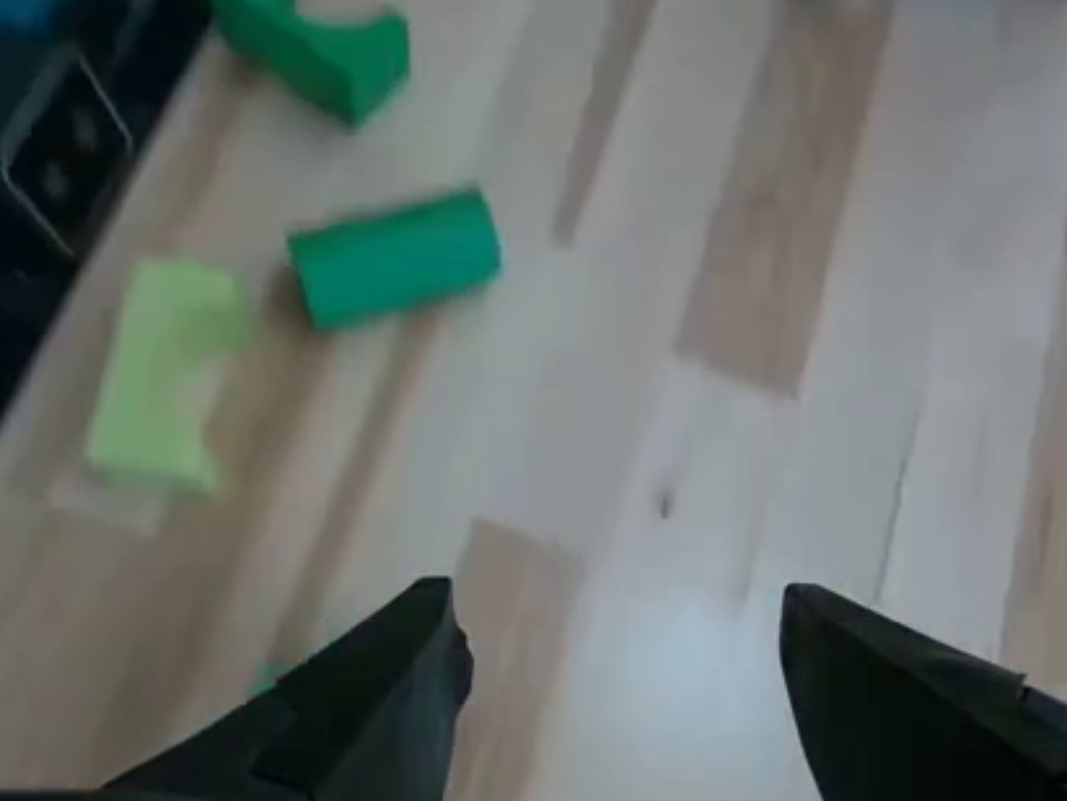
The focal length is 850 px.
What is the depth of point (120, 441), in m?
0.220
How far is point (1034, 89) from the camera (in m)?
0.335
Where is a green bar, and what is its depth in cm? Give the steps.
Location: (389, 260)
Edges: (302, 285), (496, 231)
Apparent span = sqrt((496 - 302)^2 + (285 - 231)^2) = 201 px
Physical span ≈ 6.0 cm
Depth = focal length * physical span / apparent span = 850 * 6.0 / 201 = 25.4 cm
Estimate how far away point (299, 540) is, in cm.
25.0
